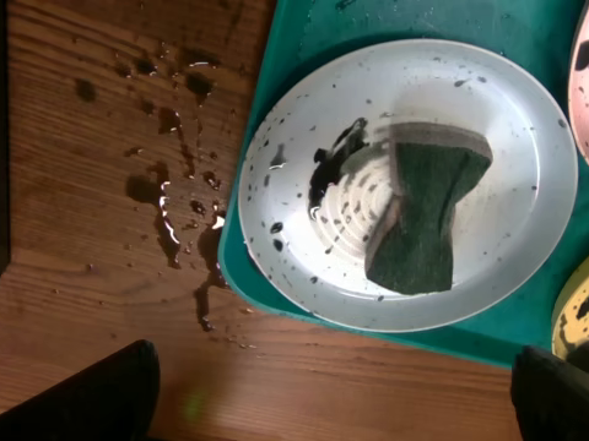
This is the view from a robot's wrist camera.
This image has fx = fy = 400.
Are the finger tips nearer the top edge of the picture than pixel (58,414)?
yes

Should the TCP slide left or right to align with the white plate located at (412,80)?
right

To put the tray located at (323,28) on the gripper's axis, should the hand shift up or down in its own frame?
up

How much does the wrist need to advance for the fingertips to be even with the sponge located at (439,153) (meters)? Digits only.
0.118

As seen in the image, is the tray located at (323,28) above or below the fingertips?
above

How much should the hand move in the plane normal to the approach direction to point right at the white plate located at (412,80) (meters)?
right 0.039 / up 0.048

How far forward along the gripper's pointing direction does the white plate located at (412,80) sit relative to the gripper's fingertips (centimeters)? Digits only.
14.3

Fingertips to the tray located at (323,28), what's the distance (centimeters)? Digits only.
15.8

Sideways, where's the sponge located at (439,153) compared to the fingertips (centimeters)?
right 5.1

